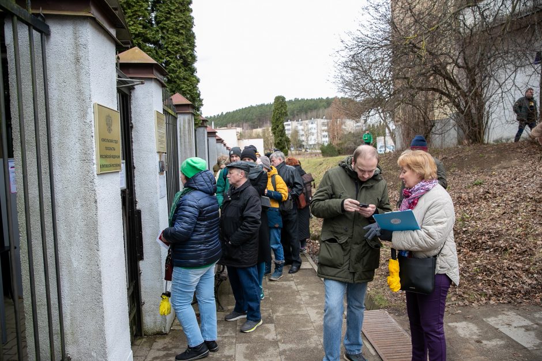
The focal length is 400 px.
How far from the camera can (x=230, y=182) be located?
430 centimetres

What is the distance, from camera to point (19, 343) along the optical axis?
209cm

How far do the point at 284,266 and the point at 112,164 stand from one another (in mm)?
4526

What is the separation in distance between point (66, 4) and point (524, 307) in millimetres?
5413

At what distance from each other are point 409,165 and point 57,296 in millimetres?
2665

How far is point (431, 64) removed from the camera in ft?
34.4

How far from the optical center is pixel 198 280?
3758 millimetres

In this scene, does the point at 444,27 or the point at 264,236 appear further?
the point at 444,27

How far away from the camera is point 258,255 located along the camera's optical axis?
15.2 ft

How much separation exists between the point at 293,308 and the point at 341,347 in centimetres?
113

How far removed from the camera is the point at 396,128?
1706 cm

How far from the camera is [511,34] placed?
9.44 metres

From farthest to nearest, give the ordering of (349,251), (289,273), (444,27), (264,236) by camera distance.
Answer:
(444,27), (289,273), (264,236), (349,251)

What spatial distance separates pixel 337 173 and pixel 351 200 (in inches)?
15.8

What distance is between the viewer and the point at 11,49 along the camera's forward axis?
8.04 ft

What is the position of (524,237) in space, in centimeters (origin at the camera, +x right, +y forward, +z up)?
(385, 600, -87)

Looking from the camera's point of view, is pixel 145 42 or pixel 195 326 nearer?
pixel 195 326

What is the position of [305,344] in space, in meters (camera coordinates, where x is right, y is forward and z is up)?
(0.35, 4.04, -1.67)

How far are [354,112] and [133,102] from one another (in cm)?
1197

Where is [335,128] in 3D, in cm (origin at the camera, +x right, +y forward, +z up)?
(826, 5075, 674)

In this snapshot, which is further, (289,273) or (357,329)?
(289,273)

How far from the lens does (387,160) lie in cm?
1698

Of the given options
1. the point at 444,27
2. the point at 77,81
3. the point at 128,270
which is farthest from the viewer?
the point at 444,27
